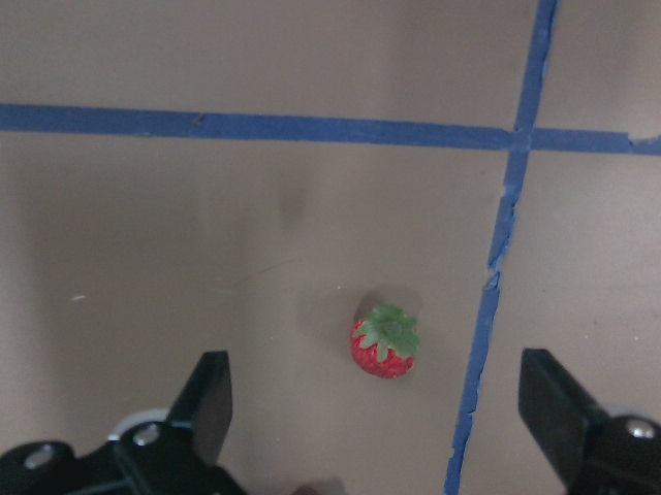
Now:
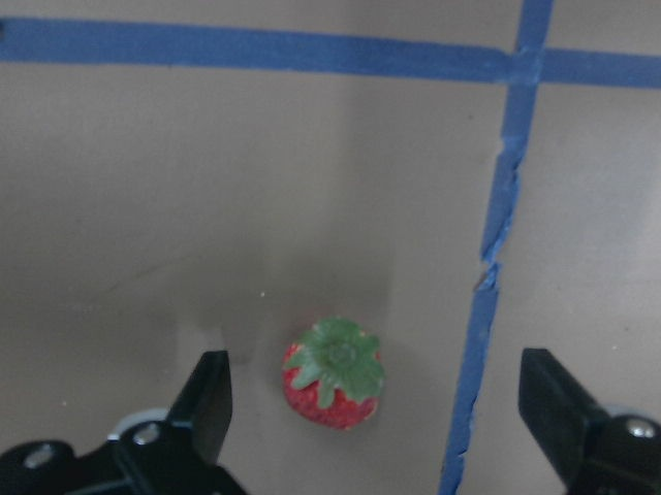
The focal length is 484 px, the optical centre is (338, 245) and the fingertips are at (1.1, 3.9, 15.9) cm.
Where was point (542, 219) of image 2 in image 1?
[532, 241]
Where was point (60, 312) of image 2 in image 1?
[211, 294]
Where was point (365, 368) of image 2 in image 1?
[408, 338]
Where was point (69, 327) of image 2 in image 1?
[216, 304]
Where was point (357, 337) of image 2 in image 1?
[402, 317]
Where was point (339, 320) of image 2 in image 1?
[390, 305]
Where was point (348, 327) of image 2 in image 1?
[396, 310]
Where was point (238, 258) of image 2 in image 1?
[325, 262]
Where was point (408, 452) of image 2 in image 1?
[431, 408]
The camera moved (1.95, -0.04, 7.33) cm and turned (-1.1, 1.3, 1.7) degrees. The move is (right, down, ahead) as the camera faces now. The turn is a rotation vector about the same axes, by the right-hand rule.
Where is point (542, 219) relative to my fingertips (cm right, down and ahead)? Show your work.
Match in image 1: (532, 241)
Lens distortion: small
Without the rotation = (532, 241) rotated by (1.1, -1.3, -1.7) degrees = (519, 226)
Disparity in x = 519 - 542 = -23 px
Pixels from centre = 519 - 338 = 181 px
Depth = (focal length * move right - pixels from centre * move ahead) / disparity = (484 * 1.95 - 181 * 7.33) / (-23) = (943.8 - 1326.73) / (-23) = -382.93 / (-23) = 16.6 cm
Right of the camera = (x - centre x) * depth / focal length = (542 - 338) * 16.6 / 484 = 7.0 cm
Down from the camera = (y - centre y) * depth / focal length = (219 - 245) * 16.6 / 484 = -0.9 cm
Offset = (right, down, depth) - fingertips = (7.0, -0.9, 16.6) - (1.1, 3.9, 15.9) = (5.9, -4.8, 0.7) cm
Between the fingers? no
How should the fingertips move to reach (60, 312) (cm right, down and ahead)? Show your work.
Match in image 1: (211, 294)
Lens distortion: small
Without the rotation = (211, 294) rotated by (1.1, -1.3, -1.7) degrees = (201, 289)
Disparity in x = 201 - 60 = 141 px
Pixels from centre = 201 - 338 = -137 px
Depth = (focal length * move right - pixels from centre * move ahead) / disparity = (484 * 1.95 - (-137) * 7.33) / 141 = (943.8 - (-1004.21)) / 141 = 1948.01 / 141 = 13.8 cm
Right of the camera = (x - centre x) * depth / focal length = (60 - 338) * 13.8 / 484 = -7.9 cm
Down from the camera = (y - centre y) * depth / focal length = (312 - 245) * 13.8 / 484 = 1.9 cm
Offset = (right, down, depth) - fingertips = (-7.9, 1.9, 13.8) - (1.1, 3.9, 15.9) = (-9.0, -2.0, -2.1) cm
Between the fingers? no
